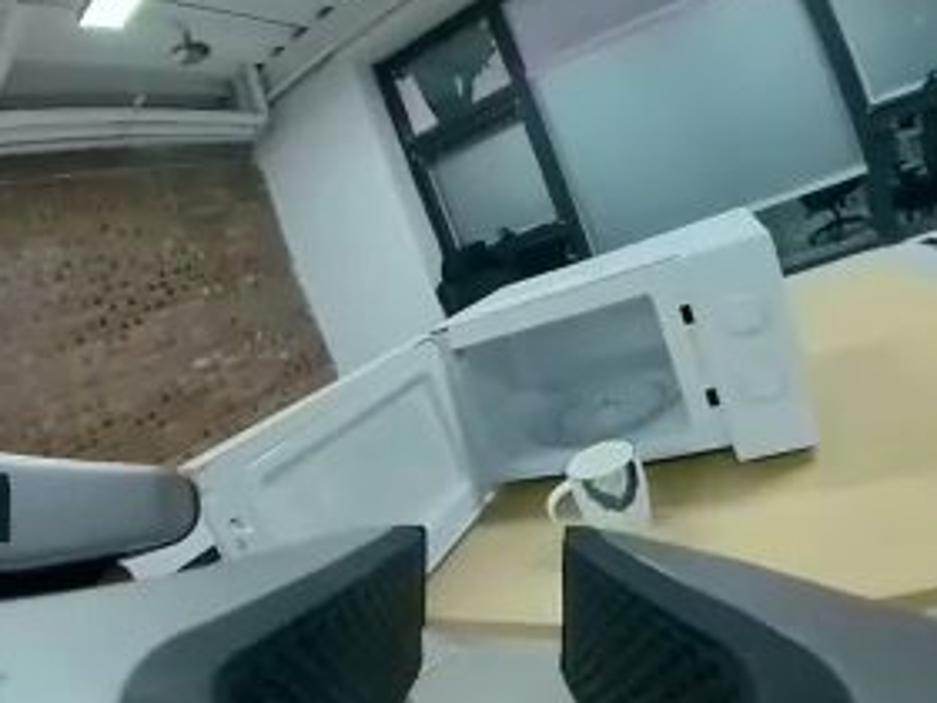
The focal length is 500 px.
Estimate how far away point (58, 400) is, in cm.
212.9
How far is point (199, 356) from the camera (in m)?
2.90
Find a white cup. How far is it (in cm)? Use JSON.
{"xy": [607, 480], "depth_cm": 47.0}
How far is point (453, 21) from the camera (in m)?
3.04
